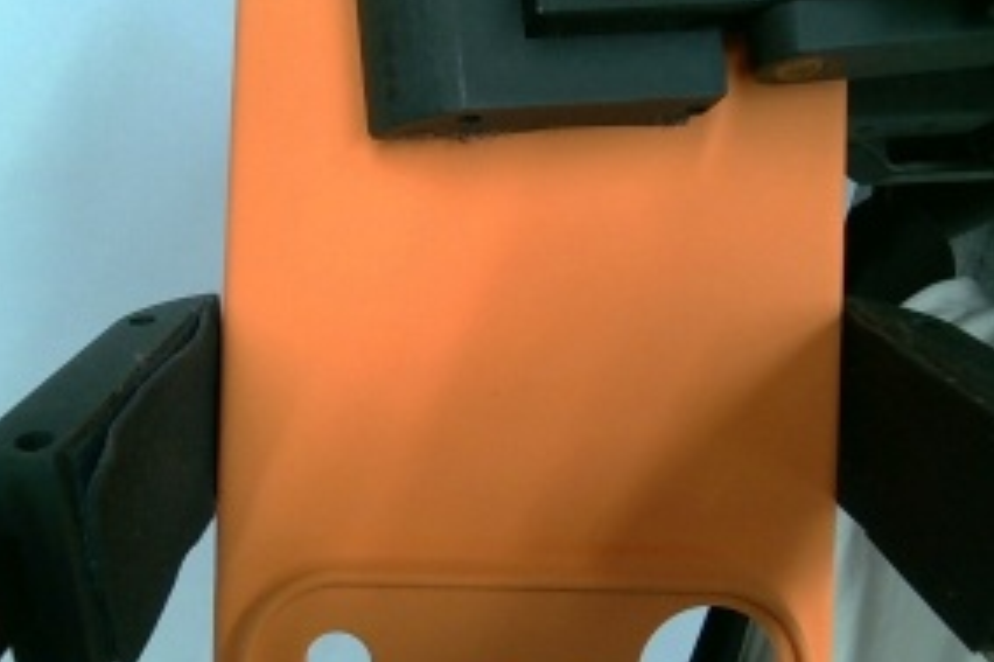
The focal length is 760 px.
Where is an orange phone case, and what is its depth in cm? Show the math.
Location: (530, 341)
Endpoints: (227, 338), (836, 352)
Size in the image = sqrt((836 - 227)**2 + (352 - 338)**2) = 609 px
Physical size ~ 7.1 cm
Depth = focal length * physical size / size in the image = 760 * 7.1 / 609 = 8.9 cm
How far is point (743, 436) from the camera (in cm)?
8.9
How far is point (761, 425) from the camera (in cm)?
8.9
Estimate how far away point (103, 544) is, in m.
0.07
